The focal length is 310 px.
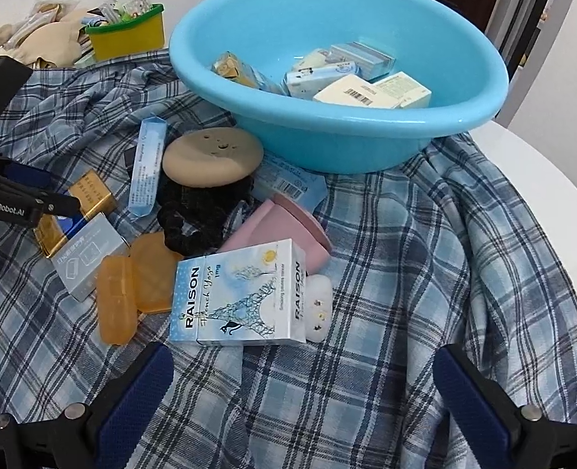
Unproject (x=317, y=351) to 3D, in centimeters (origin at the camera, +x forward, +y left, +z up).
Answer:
(18.9, -1.9, -7.5)

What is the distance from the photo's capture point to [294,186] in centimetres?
23.0

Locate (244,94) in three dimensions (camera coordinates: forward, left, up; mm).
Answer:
(163, 25, 80)

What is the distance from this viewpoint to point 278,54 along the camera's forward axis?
0.32 metres

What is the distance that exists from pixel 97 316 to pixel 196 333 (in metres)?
0.10

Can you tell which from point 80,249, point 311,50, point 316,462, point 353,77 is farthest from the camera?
point 311,50

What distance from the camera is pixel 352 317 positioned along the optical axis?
20.4 centimetres

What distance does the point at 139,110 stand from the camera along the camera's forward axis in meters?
0.27

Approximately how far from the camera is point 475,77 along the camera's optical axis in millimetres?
208

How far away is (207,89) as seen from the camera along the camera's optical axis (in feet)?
0.56

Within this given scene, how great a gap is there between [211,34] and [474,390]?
32.0 centimetres

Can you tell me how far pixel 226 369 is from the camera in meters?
0.17

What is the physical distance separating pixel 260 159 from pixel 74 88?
0.36m

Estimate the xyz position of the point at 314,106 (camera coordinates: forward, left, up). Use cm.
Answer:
(15.6, -1.3, 6.9)

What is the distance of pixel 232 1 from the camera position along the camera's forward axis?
0.25m

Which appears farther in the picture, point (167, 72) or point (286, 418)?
point (167, 72)

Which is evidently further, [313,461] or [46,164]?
[46,164]

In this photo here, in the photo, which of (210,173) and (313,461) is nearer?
(313,461)

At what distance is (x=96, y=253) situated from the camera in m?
0.20

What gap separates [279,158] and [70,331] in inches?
8.52

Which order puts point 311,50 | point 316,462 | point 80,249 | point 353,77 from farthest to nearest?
1. point 311,50
2. point 353,77
3. point 80,249
4. point 316,462

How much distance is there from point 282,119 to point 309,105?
0.052 feet

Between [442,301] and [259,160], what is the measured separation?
16.2 centimetres
